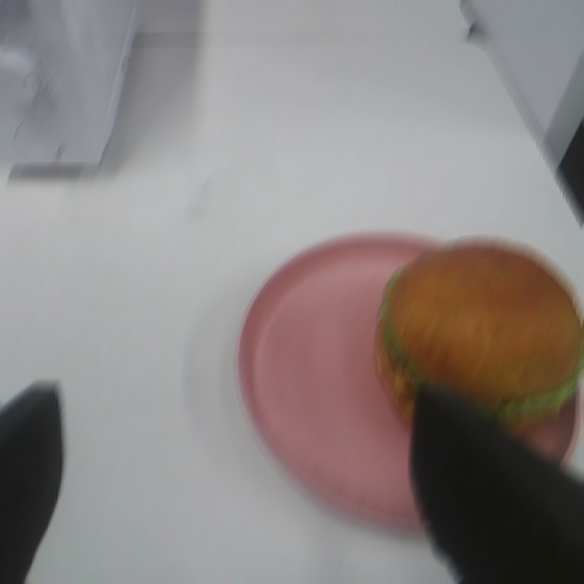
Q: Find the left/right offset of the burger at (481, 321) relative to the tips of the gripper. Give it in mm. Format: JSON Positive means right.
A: {"right_mm": 125}
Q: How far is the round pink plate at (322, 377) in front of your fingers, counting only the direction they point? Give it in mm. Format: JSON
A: {"estimate_mm": 242}
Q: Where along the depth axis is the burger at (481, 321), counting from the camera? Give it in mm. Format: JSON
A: {"estimate_mm": 306}
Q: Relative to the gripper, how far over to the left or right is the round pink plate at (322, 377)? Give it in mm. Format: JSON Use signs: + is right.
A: {"right_mm": 60}
